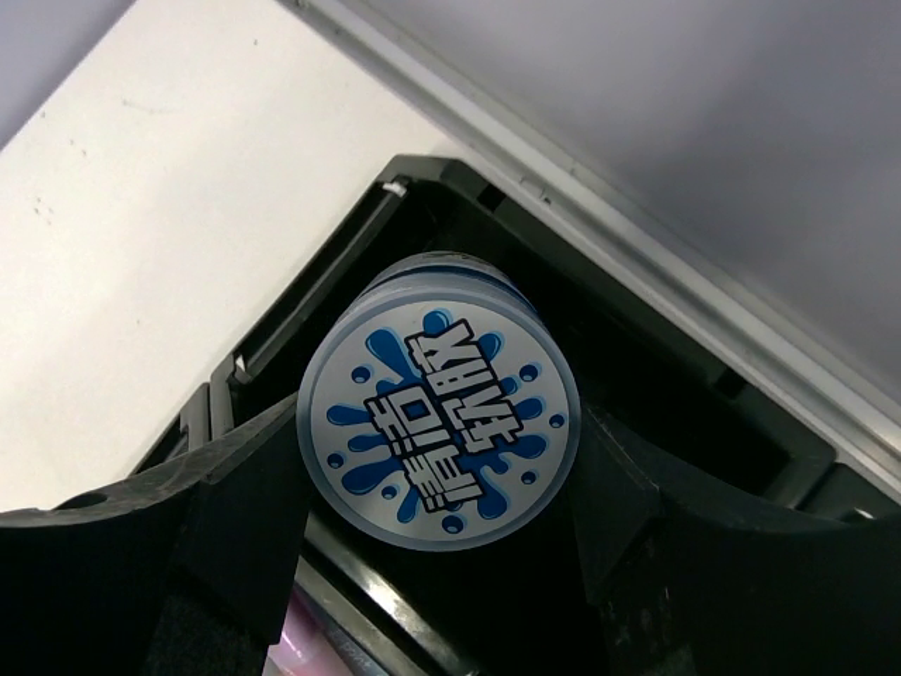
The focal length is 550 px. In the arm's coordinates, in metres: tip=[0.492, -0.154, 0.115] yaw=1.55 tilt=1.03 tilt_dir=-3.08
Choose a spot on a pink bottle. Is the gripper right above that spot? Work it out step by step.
Pink bottle: at (301, 654)
Spot straight below the gripper: (441, 404)
Gap right in the picture ≈ -0.063 m
Gap up in the picture ≈ -0.090 m
Picture right, in the arm's axes = (cos(yaw), sin(yaw)) = (cos(1.55), sin(1.55)) = (0.021, 1.000)
Picture up, in the arm's axes = (-sin(yaw), cos(yaw)) = (-1.000, 0.021)
Move = gap right · picture right + gap up · picture up = -0.063 · (0.021, 1.000) + (-0.090) · (-1.000, 0.021) = (0.089, -0.065) m
New position = tip + move = (0.492, -0.154) + (0.089, -0.065) = (0.581, -0.219) m
Length of the move = √(0.089² + (-0.065)²) = 0.110 m
Lined up (within 0.02 m)? 0.110 ≥ 0.02, so no
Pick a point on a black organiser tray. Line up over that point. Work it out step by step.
Black organiser tray: at (677, 402)
Spot straight below the gripper: (441, 404)
Gap right in the picture ≈ 0.071 m
Gap up in the picture ≈ 0.002 m
Picture right, in the arm's axes = (cos(yaw), sin(yaw)) = (cos(1.55), sin(1.55)) = (0.021, 1.000)
Picture up, in the arm's axes = (-sin(yaw), cos(yaw)) = (-1.000, 0.021)
Move = gap right · picture right + gap up · picture up = 0.071 · (0.021, 1.000) + 0.002 · (-1.000, 0.021) = (-0.001, 0.071) m
New position = tip + move = (0.492, -0.154) + (-0.001, 0.071) = (0.491, -0.083) m
Length of the move = √((-0.001)² + 0.071²) = 0.071 m
Lined up already (within 0.02 m)? 0.071 ≥ 0.02, so no
